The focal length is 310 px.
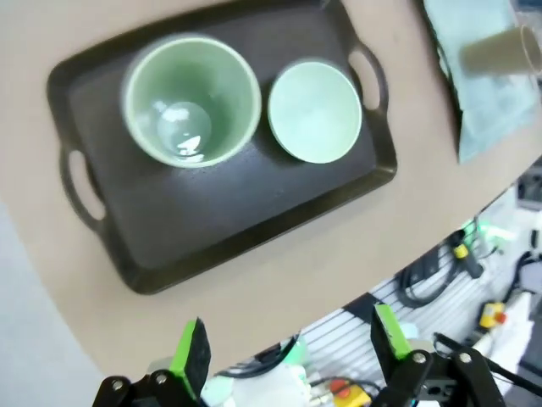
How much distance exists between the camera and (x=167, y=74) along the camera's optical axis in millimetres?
218

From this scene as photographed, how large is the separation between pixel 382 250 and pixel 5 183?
53.8 centimetres

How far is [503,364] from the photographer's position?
779mm

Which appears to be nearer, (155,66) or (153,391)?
(153,391)

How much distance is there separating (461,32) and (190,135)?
54.1cm

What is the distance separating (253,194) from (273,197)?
25mm

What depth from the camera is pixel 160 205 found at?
1.120 feet

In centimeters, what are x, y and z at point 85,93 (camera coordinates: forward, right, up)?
(29.4, -21.1, 13.2)

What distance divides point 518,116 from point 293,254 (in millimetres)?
624

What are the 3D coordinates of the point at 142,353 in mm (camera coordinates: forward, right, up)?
(359, -170, -194)

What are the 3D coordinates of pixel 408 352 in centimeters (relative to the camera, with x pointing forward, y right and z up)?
(9.2, 4.8, -5.0)

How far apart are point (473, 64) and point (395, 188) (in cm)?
28.8

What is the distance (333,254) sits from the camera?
1.402 feet

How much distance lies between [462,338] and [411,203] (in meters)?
0.689

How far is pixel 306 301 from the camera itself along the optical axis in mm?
425

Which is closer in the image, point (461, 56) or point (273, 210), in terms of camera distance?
point (273, 210)

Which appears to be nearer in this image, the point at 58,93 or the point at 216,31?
the point at 58,93

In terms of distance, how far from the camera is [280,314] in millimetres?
414

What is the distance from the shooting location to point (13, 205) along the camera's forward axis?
0.283 metres

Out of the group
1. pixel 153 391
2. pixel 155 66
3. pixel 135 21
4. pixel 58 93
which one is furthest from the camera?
pixel 135 21

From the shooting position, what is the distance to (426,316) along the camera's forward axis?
0.722 m

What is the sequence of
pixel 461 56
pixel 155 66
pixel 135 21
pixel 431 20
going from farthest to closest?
pixel 461 56
pixel 431 20
pixel 135 21
pixel 155 66

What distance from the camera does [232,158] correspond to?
360mm
